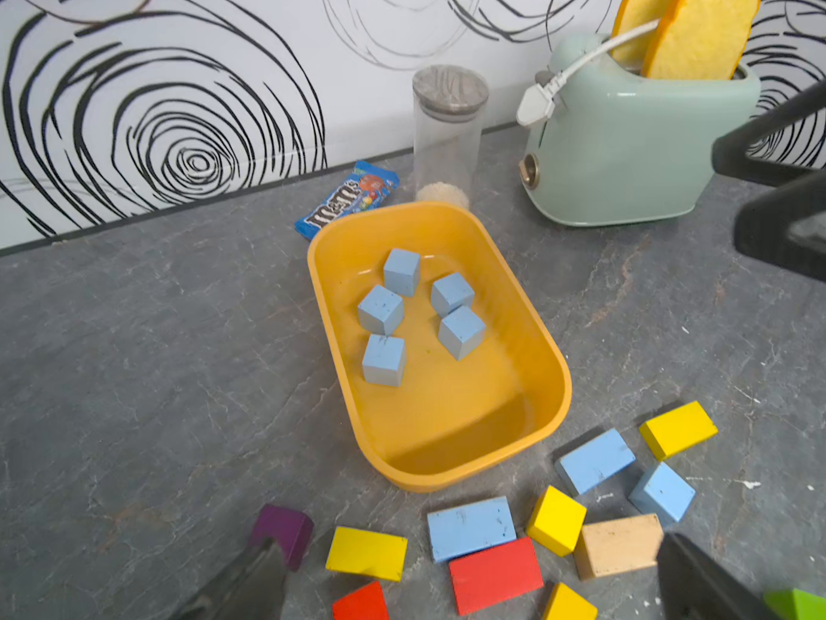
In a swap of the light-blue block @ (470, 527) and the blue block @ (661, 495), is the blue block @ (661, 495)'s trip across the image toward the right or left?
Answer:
left
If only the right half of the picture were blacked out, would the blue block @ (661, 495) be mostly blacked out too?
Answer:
yes
